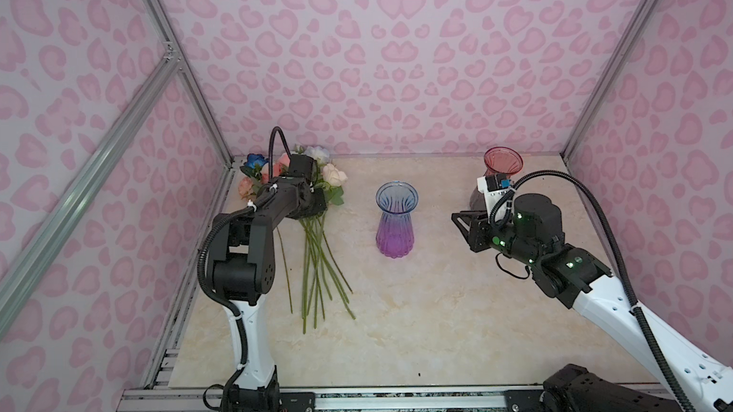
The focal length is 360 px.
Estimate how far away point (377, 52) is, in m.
0.98
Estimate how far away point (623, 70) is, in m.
0.98
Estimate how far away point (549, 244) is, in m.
0.56
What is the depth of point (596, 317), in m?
0.51
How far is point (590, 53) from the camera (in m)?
0.98
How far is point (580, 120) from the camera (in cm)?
114.9
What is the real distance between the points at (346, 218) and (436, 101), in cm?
45.6
